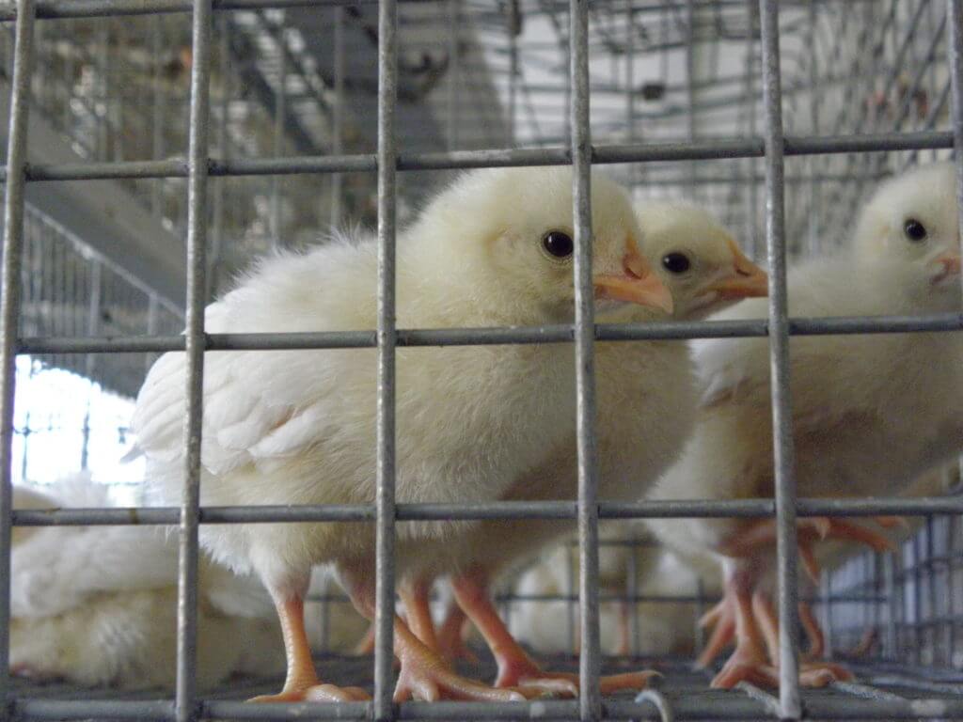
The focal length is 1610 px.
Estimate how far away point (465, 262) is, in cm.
26.0
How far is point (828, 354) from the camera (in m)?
0.299
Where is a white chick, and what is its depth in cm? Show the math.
Position in the image: (434, 400)
Endpoints: (226, 561), (603, 176)
Span in pixels = √((603 − 226)² + (561 − 176)²) = 539 px
Real span ≈ 8.5 cm
Distance = focal length × real span ÷ span in pixels = 1610 × 8.5 ÷ 539 = 25.4 cm
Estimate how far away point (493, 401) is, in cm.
24.2
